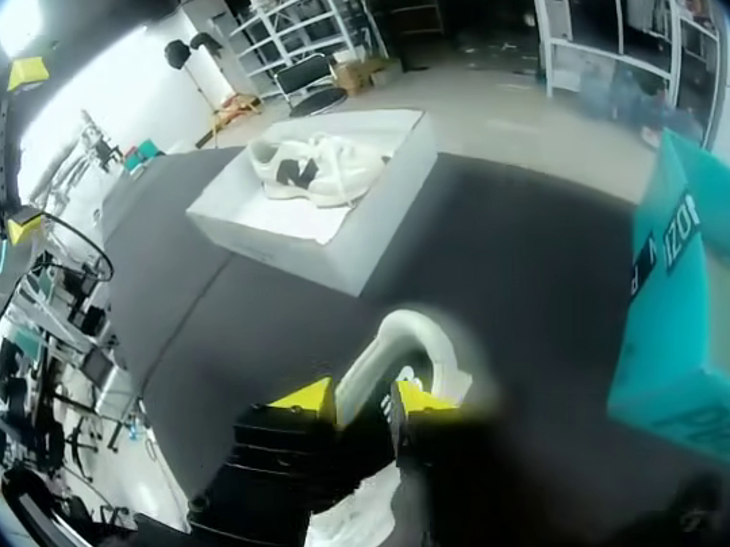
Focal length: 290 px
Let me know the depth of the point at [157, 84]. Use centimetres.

Somewhere near 257.3 centimetres.

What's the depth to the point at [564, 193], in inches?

It's 13.1 inches away.

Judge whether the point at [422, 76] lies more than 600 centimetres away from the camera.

Nope

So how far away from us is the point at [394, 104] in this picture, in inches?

Close to 92.0 inches.

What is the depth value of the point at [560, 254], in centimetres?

About 29.0 centimetres.

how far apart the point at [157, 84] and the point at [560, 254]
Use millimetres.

Looks like 4767 millimetres.

